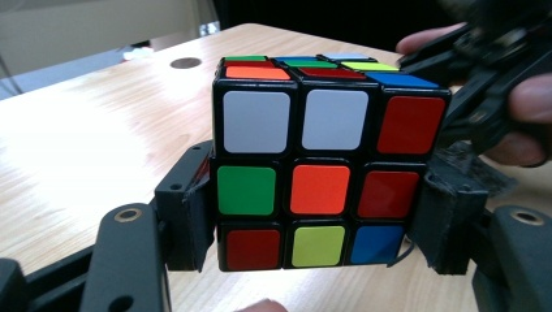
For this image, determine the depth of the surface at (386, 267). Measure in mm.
179 mm from the camera.

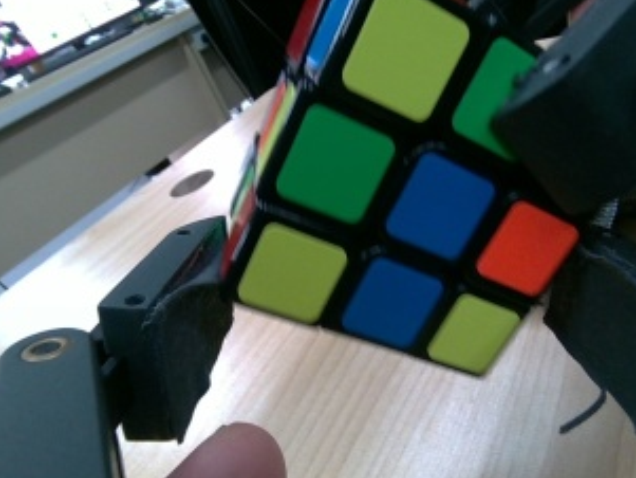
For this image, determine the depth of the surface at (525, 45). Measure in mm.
82 mm from the camera.

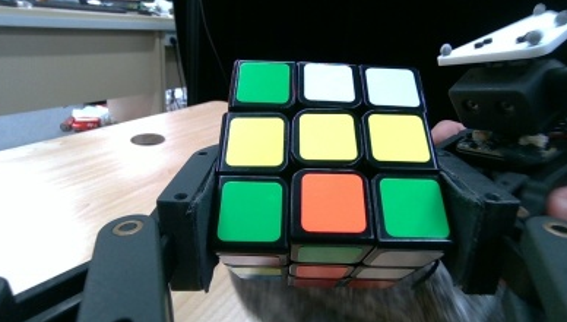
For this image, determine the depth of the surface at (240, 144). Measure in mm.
89 mm from the camera.

